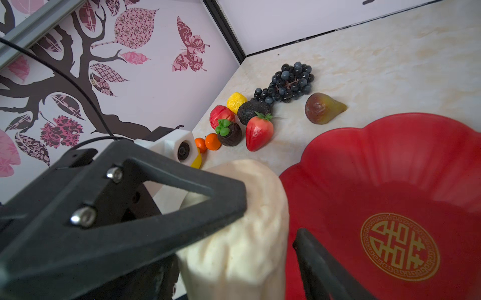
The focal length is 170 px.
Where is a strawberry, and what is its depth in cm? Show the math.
Location: (259, 130)
Opposite edges: (259, 113), (259, 148)
Span in pixels = 148 − 113 = 35 px
Physical span ≈ 7.2 cm
Depth = focal length × physical span / span in pixels = 170 × 7.2 / 35 = 35.0 cm
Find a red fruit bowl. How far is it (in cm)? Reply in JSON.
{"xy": [383, 183], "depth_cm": 21.4}
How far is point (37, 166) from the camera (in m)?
0.442
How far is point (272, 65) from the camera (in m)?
0.553
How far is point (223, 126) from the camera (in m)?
0.410
